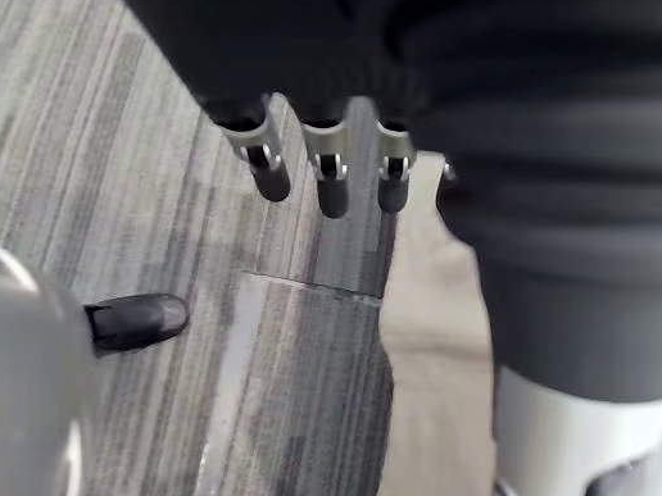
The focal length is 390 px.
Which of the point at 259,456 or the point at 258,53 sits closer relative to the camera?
the point at 258,53

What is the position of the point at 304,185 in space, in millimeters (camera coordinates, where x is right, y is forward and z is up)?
(-39, 611, 96)

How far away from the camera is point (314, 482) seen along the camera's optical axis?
513 mm

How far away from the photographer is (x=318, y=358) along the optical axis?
1.809 ft

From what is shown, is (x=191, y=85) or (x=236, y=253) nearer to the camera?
(x=191, y=85)

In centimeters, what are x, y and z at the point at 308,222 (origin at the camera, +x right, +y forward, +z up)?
(-3.3, 59.8, 3.8)

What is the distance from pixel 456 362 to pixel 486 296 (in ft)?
0.78

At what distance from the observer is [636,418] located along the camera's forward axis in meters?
0.05

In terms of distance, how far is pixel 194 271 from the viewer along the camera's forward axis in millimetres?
549

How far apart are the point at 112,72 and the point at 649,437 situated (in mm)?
698

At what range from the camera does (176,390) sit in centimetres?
51.2

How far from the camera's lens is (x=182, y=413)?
0.51 m

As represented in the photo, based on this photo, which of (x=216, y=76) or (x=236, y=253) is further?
(x=236, y=253)

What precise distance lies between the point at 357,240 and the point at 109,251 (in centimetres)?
33.3

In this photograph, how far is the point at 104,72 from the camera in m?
0.59

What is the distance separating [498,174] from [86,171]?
613 millimetres

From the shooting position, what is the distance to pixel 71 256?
0.52m
